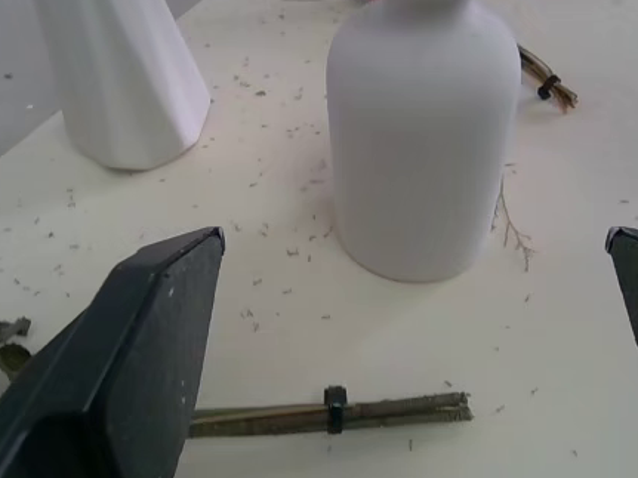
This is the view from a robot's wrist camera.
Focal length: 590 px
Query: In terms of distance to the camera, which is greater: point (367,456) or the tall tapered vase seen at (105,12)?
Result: tall tapered vase seen at (105,12)
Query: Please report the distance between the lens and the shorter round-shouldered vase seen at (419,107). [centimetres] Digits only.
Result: 19.9
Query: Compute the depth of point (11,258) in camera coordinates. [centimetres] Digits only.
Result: 29.6
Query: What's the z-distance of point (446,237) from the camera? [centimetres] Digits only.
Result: 24.4
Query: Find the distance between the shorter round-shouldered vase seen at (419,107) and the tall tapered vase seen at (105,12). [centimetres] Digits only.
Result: 15.9
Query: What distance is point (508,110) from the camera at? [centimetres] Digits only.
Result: 21.1
